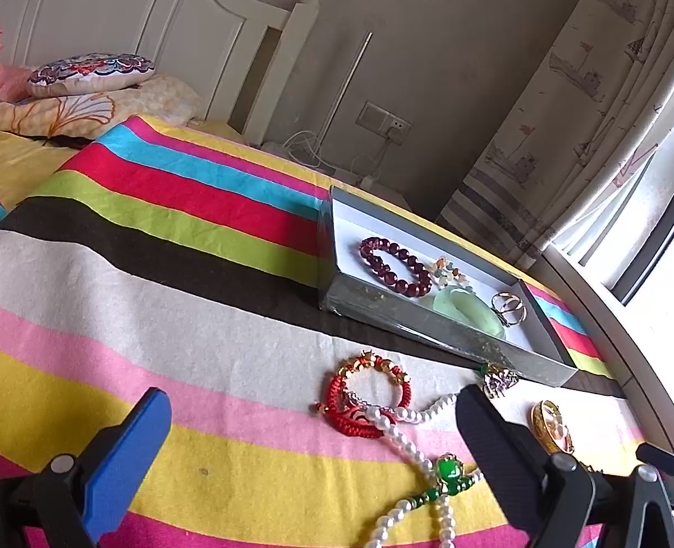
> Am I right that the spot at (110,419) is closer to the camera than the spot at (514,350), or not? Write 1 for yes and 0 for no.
1
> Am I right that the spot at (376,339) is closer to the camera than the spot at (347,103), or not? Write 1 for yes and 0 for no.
1
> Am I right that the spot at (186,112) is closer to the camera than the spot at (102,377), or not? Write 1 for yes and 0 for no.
0
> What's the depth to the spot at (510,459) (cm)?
7.2
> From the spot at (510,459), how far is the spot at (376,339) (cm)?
16.6
